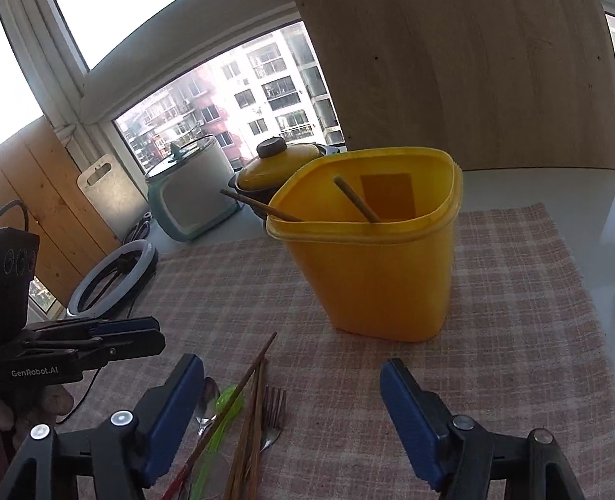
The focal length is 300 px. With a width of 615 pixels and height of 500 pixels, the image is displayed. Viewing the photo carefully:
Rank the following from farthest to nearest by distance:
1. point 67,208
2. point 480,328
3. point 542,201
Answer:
point 67,208 > point 542,201 > point 480,328

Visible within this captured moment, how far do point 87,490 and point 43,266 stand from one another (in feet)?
1.701

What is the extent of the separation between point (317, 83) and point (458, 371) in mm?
565

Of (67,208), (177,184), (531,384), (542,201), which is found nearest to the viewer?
(531,384)

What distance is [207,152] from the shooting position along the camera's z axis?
529mm

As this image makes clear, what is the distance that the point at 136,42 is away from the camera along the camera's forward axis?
46.8 cm

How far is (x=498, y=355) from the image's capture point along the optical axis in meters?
0.216

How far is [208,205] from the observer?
1.817 feet

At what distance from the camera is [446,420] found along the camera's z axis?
0.070 meters

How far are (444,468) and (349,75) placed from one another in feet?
1.624

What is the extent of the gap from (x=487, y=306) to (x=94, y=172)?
0.878 m

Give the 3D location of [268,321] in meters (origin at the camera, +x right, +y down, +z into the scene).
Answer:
(-0.045, 0.082, 0.343)

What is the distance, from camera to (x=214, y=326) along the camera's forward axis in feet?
1.193

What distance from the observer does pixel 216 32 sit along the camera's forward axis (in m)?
0.442

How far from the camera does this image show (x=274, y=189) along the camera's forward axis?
0.438 m

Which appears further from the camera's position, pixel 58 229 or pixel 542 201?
pixel 58 229

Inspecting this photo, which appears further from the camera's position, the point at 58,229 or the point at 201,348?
the point at 58,229

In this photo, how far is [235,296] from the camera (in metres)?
0.395

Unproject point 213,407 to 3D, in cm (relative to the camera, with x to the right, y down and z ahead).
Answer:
(-9.4, 15.8, 26.7)

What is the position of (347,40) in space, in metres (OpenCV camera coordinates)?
(0.068, -0.327, 0.388)

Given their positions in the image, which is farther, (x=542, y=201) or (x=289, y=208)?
(x=542, y=201)

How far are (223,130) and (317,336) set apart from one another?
568 millimetres

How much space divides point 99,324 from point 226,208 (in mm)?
395
